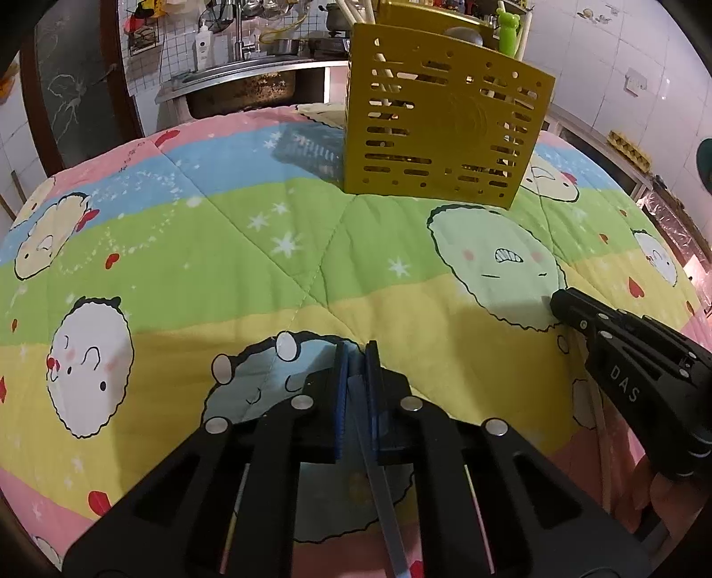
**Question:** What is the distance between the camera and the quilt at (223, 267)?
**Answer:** The quilt at (223, 267) sits about 150 mm away.

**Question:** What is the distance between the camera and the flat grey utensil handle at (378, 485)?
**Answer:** The flat grey utensil handle at (378, 485) sits about 85 mm away.

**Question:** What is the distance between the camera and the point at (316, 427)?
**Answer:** The point at (316, 427) sits about 66 mm away.

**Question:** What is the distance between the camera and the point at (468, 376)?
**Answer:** The point at (468, 376) sits about 120 mm away.

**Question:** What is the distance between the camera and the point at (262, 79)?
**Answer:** The point at (262, 79) sits about 755 mm away.

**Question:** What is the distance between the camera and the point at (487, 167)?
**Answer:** The point at (487, 167) sits about 187 mm away.

